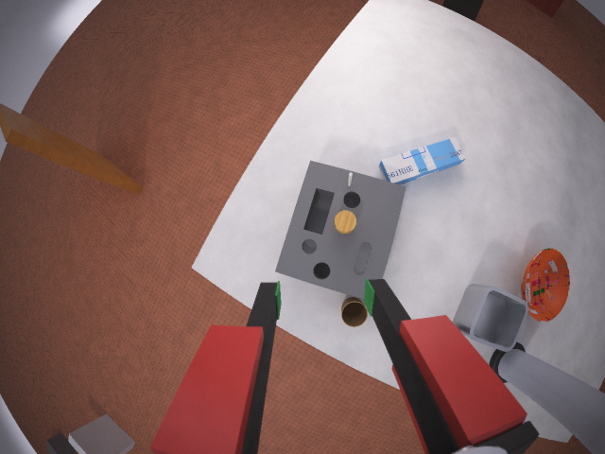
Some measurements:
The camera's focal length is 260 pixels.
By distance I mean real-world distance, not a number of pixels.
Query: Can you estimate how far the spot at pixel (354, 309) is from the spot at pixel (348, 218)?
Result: 168 millimeters
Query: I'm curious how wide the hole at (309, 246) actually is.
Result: 23 millimeters
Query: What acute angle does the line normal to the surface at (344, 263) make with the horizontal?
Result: 90°
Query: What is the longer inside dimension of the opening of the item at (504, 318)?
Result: 100 millimeters
